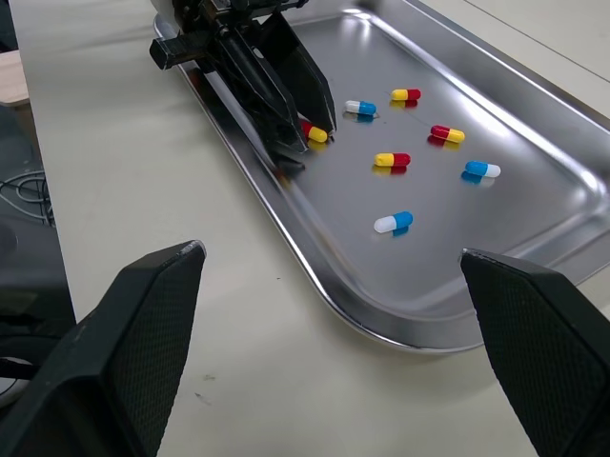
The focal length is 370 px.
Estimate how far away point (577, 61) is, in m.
0.305
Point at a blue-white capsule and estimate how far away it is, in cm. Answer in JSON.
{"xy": [479, 168], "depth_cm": 20.9}
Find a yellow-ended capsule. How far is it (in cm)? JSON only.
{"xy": [401, 94], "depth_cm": 24.8}
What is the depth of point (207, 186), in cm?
19.9
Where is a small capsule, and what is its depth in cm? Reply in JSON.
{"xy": [398, 221], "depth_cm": 18.1}
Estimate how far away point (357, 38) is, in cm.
30.3
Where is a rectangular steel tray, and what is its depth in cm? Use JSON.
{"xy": [396, 288], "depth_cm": 16.4}
